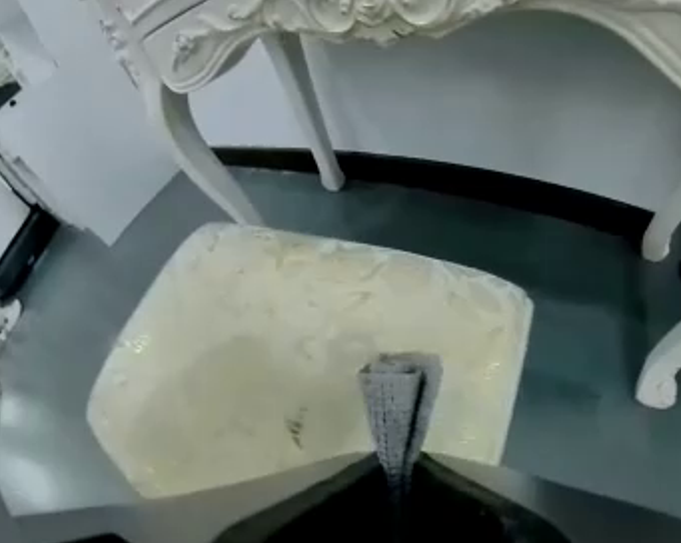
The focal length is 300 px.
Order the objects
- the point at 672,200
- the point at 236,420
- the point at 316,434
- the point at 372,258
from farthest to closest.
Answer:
the point at 672,200 → the point at 372,258 → the point at 236,420 → the point at 316,434

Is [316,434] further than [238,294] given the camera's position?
No

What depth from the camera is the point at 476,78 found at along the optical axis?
0.570 meters

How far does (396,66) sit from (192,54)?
0.495 m

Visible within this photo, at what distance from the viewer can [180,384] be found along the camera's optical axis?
213 mm

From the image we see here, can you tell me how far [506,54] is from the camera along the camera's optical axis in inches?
19.38

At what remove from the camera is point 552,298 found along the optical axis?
1.873 ft

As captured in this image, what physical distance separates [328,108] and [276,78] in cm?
19.7

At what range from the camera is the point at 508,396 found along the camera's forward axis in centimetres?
15.0

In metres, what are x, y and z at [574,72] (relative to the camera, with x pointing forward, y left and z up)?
(0.431, -0.433, 0.415)

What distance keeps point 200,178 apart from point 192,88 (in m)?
0.246

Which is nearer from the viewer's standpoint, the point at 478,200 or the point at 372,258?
the point at 372,258

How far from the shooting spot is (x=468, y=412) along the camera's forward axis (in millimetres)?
147

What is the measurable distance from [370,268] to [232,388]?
126mm

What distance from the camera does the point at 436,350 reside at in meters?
0.167

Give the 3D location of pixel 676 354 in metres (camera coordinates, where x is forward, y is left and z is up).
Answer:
(0.270, -0.501, -0.116)

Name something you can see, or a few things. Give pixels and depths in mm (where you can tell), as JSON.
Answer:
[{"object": "seat", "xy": [272, 356], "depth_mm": 199}, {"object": "cloth", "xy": [396, 400]}]

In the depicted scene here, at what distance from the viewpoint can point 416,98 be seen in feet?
2.268
